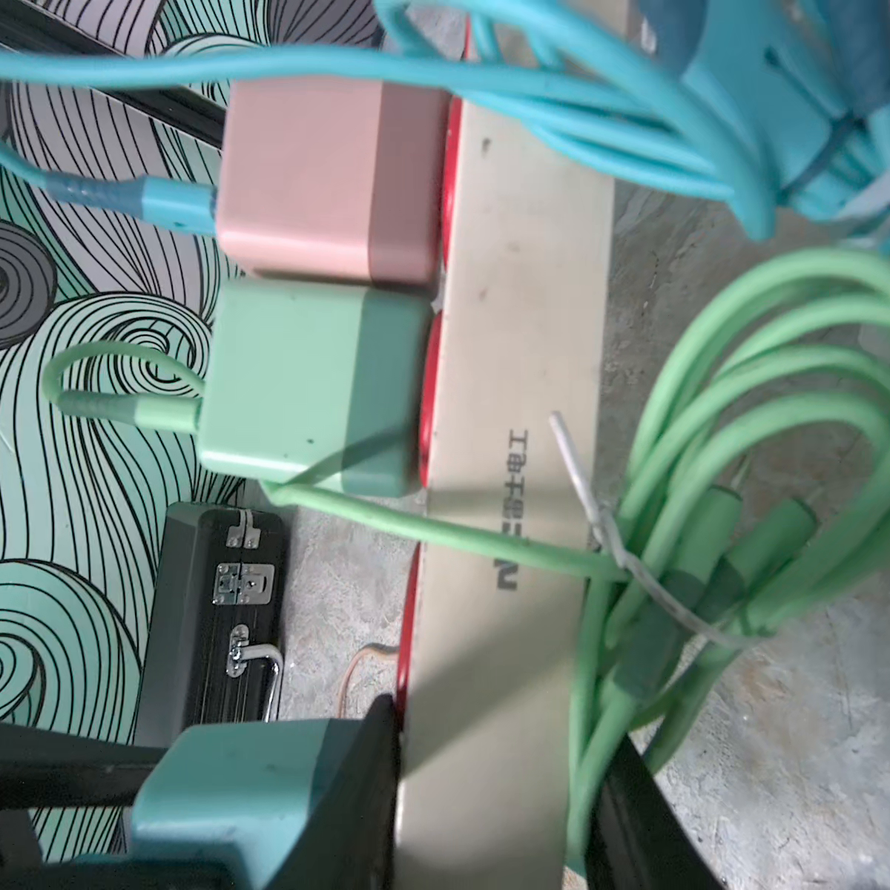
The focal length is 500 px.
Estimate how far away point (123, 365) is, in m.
0.521
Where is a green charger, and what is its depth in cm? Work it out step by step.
Pixel: (307, 406)
Edge pixels: (225, 473), (242, 278)
Span in the image = √((242 − 225)² + (473 − 278)²) = 196 px
Real span ≈ 3.6 cm
Depth = focal length × real span / span in the image = 500 × 3.6 / 196 = 9.2 cm
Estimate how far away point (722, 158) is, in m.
0.067
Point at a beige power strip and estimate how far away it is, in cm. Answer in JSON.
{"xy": [480, 829], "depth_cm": 7.7}
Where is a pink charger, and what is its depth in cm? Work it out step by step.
Pixel: (332, 153)
Edge pixels: (221, 172), (440, 185)
Span in the image = √((440 − 221)² + (185 − 172)²) = 219 px
Real span ≈ 4.1 cm
Depth = focal length × real span / span in the image = 500 × 4.1 / 219 = 9.4 cm
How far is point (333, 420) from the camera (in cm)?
9.5
